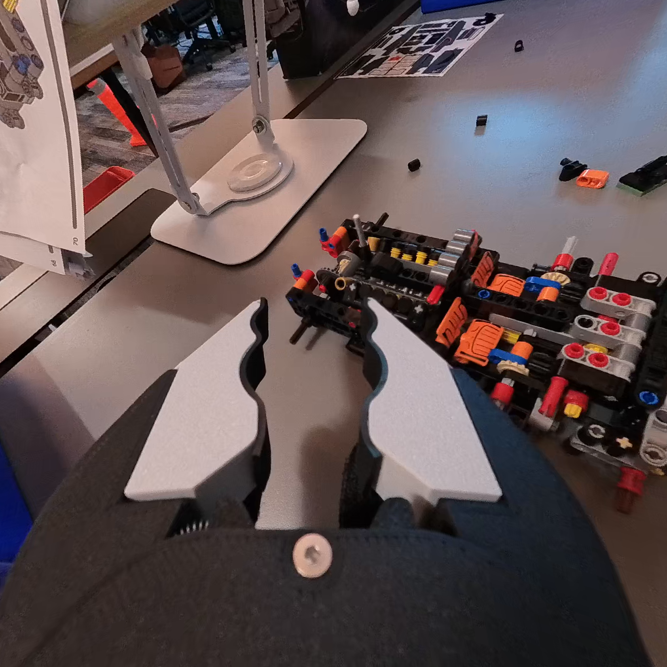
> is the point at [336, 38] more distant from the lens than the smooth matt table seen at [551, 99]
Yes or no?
Yes
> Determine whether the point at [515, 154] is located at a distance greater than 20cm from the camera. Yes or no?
Yes
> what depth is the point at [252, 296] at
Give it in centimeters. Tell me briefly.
In this image, the depth of the point at [252, 296] is roughly 24.9cm.
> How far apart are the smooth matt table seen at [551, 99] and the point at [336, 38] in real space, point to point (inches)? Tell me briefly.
Straight-line distance, the smooth matt table seen at [551, 99] to the point at [336, 38]: 13.1in.
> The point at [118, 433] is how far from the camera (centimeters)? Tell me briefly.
In this image, the depth of the point at [118, 433] is roughly 7.0cm.
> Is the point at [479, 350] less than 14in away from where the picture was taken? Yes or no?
Yes
